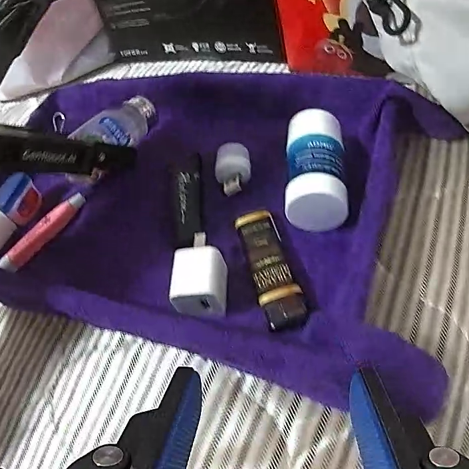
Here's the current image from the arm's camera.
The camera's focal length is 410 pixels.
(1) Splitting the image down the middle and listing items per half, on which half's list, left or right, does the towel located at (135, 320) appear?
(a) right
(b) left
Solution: (b)
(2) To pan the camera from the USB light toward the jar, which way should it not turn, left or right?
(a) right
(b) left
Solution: (a)
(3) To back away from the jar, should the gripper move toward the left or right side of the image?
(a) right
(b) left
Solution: (a)
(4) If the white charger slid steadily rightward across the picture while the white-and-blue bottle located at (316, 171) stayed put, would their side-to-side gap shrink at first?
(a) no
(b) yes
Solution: (b)
